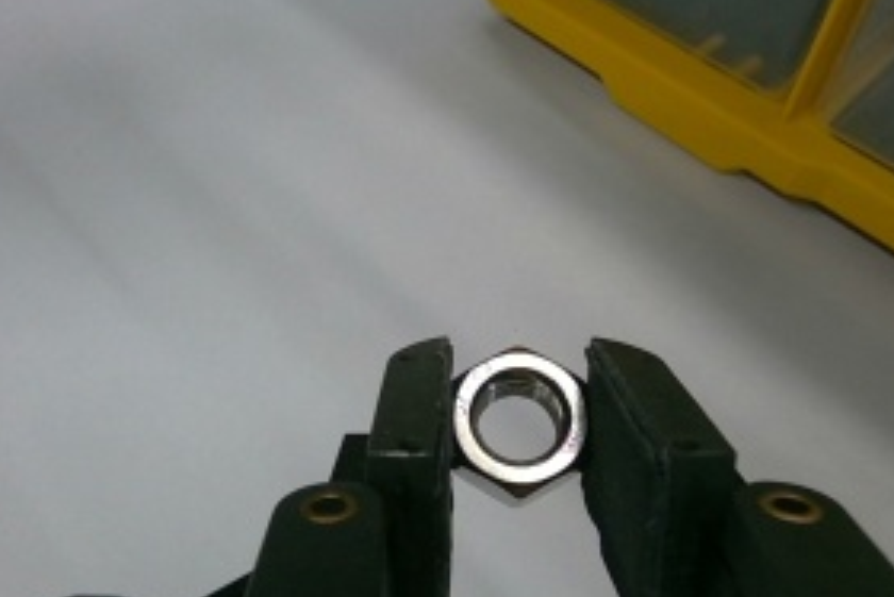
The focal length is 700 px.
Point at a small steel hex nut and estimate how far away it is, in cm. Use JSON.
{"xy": [515, 375], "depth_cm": 9.3}
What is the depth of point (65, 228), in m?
0.24
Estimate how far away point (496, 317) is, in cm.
21.4
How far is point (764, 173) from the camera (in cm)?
22.3
